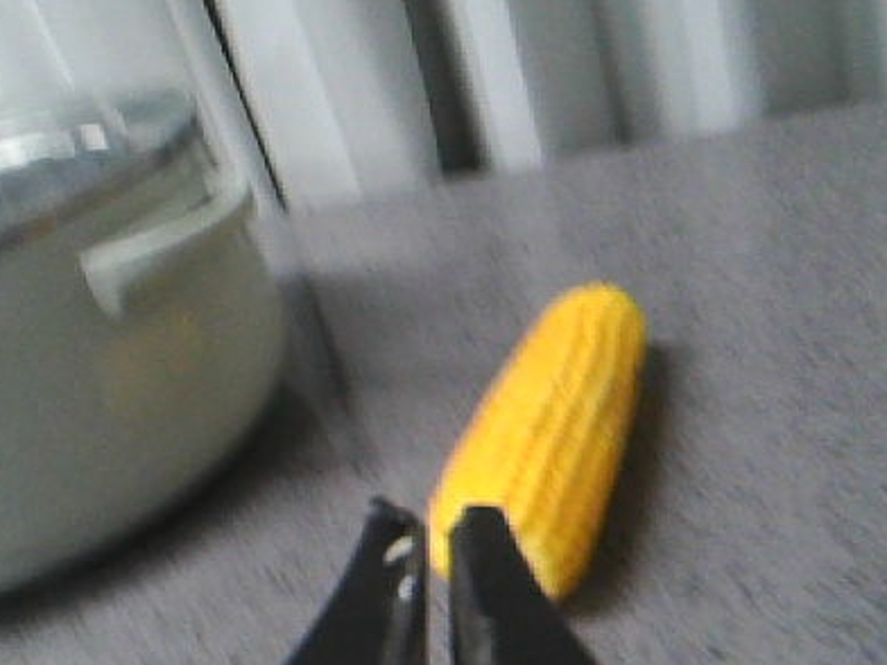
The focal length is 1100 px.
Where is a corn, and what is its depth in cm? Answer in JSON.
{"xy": [537, 455], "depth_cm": 33.9}
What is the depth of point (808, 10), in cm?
66.5
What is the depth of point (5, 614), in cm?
41.0
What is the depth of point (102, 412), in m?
0.377
